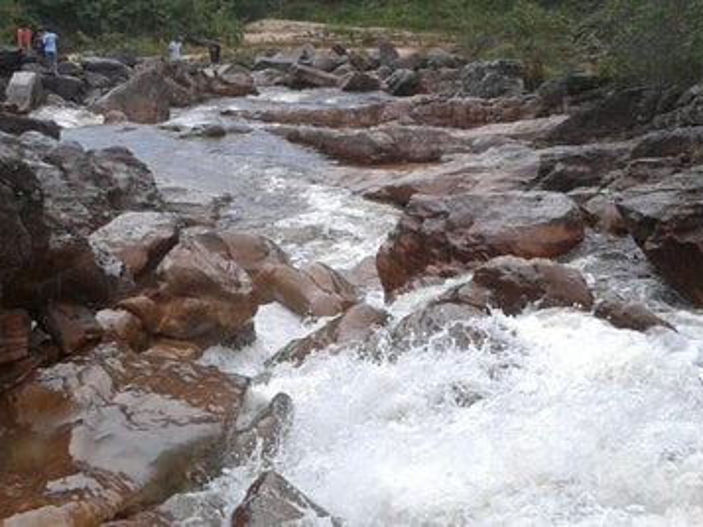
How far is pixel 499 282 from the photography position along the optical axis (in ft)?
28.3

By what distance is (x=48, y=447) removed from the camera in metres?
5.79

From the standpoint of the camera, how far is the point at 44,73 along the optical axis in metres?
25.6

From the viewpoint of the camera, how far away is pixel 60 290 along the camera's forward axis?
7097 millimetres

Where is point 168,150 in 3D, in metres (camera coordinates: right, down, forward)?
(-3.16, -1.96, 18.21)

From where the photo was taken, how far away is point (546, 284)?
866 centimetres

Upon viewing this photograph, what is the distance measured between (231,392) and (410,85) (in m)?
21.8

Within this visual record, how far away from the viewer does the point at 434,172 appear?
1477 centimetres

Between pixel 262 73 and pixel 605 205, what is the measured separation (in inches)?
898

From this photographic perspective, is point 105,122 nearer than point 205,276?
No

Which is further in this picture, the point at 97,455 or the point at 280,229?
the point at 280,229

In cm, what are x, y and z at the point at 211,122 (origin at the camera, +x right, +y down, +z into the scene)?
(-279, -281, 2105)

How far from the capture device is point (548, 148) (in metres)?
16.2

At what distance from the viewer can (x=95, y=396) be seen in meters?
6.25

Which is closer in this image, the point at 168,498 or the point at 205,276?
the point at 168,498

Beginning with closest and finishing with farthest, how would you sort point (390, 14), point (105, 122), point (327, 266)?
point (327, 266)
point (105, 122)
point (390, 14)

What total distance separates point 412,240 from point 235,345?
2.81 metres

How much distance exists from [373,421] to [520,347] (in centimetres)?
146

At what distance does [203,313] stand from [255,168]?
930 centimetres

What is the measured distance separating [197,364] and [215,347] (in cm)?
105

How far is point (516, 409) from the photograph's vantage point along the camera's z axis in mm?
6433

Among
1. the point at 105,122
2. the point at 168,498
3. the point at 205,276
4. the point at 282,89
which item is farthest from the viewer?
the point at 282,89

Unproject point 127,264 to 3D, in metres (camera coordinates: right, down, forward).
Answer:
(-1.80, 0.01, 8.45)
